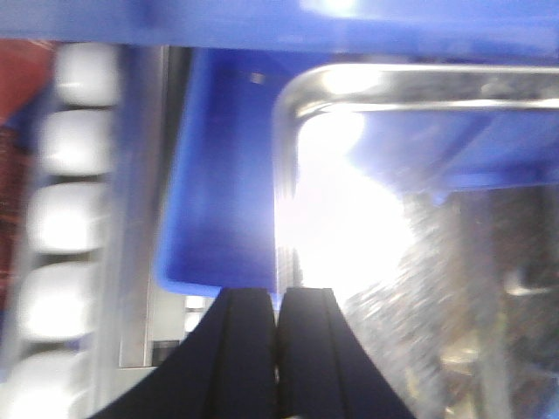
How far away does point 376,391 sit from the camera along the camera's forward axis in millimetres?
76

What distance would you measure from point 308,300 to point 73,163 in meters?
0.15

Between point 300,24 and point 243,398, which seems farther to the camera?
point 300,24

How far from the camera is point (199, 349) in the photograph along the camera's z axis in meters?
0.09

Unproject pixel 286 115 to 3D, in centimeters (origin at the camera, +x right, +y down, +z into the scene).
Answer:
(0.8, -3.7, 21.7)

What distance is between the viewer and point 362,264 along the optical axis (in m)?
0.24

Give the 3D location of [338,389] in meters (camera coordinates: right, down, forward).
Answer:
(0.012, 0.035, 0.077)

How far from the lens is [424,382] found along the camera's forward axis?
0.25 m

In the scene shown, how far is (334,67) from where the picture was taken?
8.35 inches

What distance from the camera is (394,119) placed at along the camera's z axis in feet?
0.75

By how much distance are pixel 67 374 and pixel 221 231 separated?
445 mm

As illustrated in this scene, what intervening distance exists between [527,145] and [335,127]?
134 millimetres

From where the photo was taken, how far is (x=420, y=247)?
266 millimetres

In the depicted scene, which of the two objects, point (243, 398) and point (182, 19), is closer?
point (243, 398)

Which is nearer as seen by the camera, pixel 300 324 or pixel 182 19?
pixel 300 324

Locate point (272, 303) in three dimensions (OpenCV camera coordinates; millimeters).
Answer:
(0, 27, 105)

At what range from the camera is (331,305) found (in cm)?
10.4

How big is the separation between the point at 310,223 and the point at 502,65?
5.02 inches

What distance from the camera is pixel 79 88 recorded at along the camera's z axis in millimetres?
213

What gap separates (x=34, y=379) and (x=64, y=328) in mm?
22

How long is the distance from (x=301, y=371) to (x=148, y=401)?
2.8 cm
